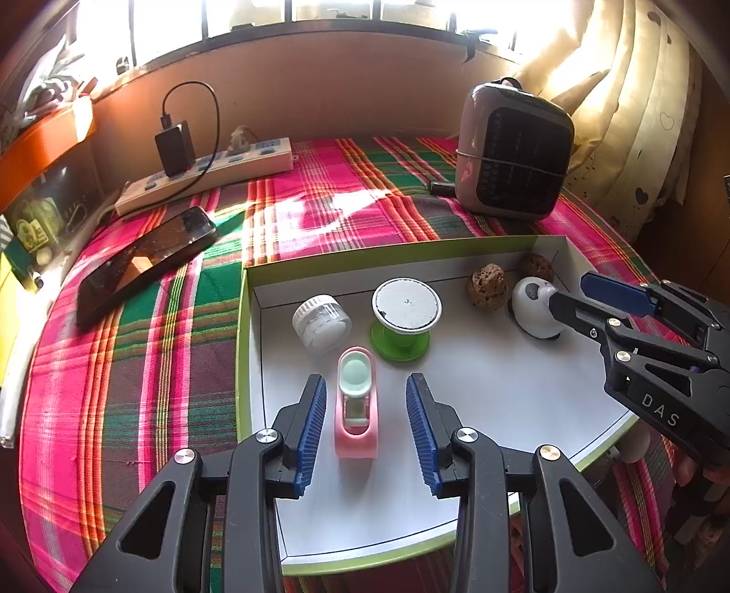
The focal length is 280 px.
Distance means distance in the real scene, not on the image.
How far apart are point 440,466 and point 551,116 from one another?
0.898ft

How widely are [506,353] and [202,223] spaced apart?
0.861 ft

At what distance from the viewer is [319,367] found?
14.5 cm

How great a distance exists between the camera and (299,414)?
88 mm

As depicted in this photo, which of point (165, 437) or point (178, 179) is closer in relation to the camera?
point (165, 437)

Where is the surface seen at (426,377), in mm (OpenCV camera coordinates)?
(33, 36, 144)

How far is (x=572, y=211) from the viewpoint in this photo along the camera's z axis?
29.7cm

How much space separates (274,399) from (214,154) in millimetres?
294

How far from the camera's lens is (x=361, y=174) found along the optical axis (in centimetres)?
29.9

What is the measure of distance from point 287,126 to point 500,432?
491 mm

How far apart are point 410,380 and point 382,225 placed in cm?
15.6

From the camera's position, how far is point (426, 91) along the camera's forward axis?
0.373 m

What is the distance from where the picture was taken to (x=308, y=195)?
0.856 ft

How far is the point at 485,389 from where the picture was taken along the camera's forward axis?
0.457 feet

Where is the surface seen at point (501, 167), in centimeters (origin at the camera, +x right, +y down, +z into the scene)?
(12.0, -12.6, 20.4)

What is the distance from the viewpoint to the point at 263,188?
274 millimetres

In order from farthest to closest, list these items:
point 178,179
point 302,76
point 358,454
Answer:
1. point 302,76
2. point 178,179
3. point 358,454

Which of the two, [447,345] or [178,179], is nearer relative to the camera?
[447,345]

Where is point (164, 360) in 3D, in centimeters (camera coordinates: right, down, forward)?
(-12.7, 3.2, 14.3)

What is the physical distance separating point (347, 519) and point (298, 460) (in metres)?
0.057

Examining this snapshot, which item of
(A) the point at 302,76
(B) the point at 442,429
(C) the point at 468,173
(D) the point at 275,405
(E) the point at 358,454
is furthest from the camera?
(A) the point at 302,76

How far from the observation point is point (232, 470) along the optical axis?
6.1 cm

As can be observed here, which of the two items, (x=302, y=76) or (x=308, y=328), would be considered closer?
(x=308, y=328)
